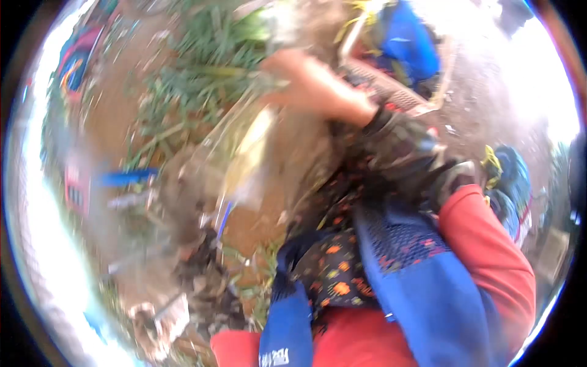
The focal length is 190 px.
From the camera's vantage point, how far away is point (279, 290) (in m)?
0.233

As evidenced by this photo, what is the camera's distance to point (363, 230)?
0.234 m

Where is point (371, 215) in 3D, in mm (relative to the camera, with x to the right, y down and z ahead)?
(111, 59, 260)

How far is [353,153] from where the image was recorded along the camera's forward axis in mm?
430

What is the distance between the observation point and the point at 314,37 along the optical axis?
61.0cm

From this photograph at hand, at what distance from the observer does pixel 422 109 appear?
0.554 m

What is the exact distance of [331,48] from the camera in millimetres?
682

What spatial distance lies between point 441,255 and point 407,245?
0.047 meters

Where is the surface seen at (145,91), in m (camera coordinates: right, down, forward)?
(-1.027, -0.577, 0.874)

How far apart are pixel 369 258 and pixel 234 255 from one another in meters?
0.879

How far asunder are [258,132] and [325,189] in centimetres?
17.7

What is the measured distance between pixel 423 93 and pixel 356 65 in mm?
272

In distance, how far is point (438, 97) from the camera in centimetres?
49.9

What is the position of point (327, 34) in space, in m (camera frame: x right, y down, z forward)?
(0.121, -0.550, 0.573)

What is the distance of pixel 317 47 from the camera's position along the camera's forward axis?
696 millimetres

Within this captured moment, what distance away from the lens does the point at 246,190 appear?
1.367 feet
